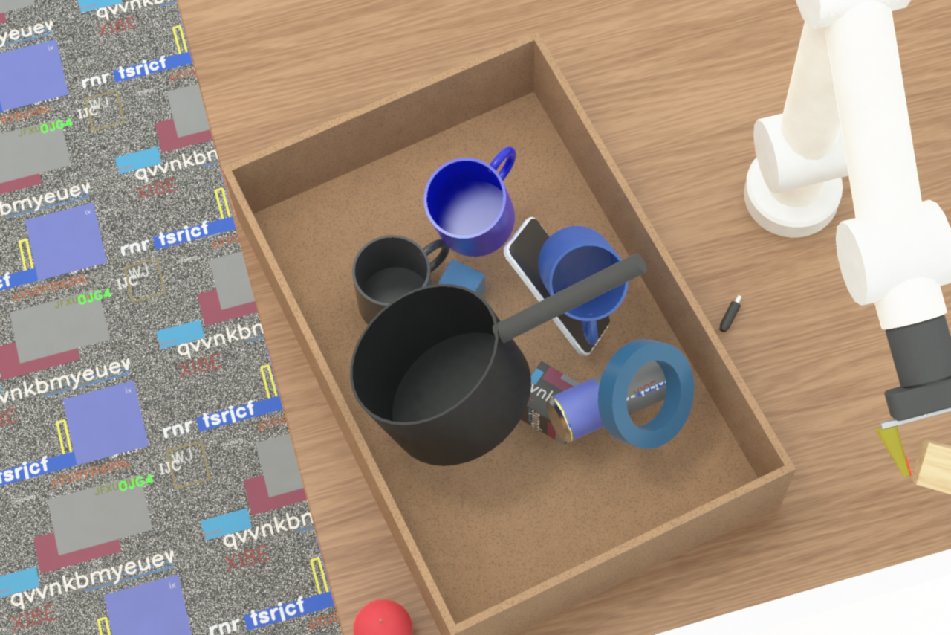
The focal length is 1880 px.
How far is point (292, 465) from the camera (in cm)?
304.6
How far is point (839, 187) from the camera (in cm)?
219.8
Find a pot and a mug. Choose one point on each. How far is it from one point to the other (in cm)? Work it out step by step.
Pot: pixel (449, 359), depth ≈ 205.3 cm
Mug: pixel (472, 204), depth ≈ 214.1 cm
Gap in the image plane ≈ 17.6 cm
Depth gap = 214.1 − 205.3 = 8.8 cm
Straight-line distance = √(gap in the image plane² + depth gap²) = √(17.6² + 8.8²) = 19.7 cm
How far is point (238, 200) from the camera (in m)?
2.11
